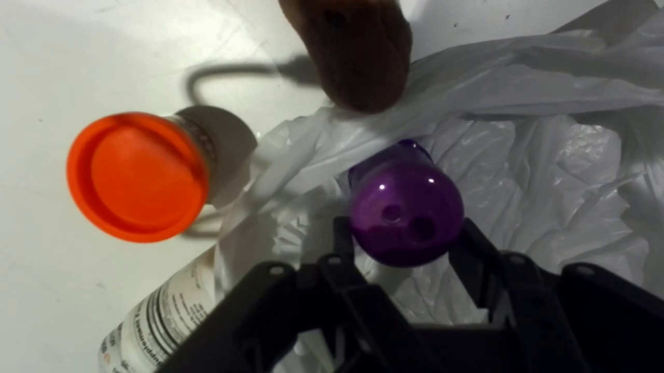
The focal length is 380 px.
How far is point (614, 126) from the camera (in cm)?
20.2
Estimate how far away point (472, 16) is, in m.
0.182
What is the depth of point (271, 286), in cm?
11.0
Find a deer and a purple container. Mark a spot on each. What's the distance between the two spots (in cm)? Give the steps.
Deer: pixel (357, 57), depth ~ 13.9 cm
Purple container: pixel (407, 201), depth ~ 14.6 cm
Offset across the image ~ 5.7 cm
Depth offset = 14.6 - 13.9 = 0.7 cm
Distance = sqrt(offset across the image**2 + depth offset**2) = sqrt(5.7**2 + 0.7**2) = 5.7 cm
